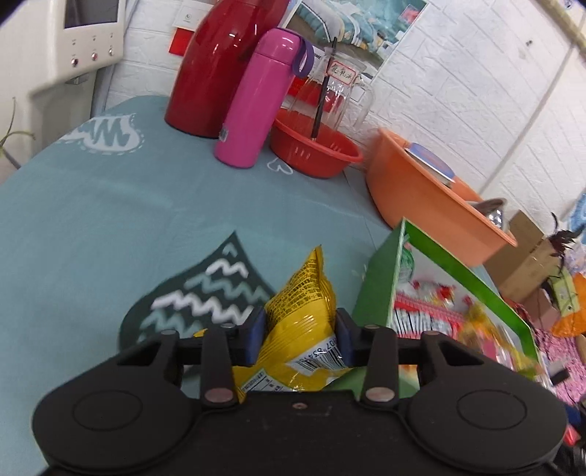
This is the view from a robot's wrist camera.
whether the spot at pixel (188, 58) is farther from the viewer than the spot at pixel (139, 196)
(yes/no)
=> Yes
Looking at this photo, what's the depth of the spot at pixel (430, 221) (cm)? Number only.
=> 39.0
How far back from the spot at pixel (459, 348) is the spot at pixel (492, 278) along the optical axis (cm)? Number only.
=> 64.6
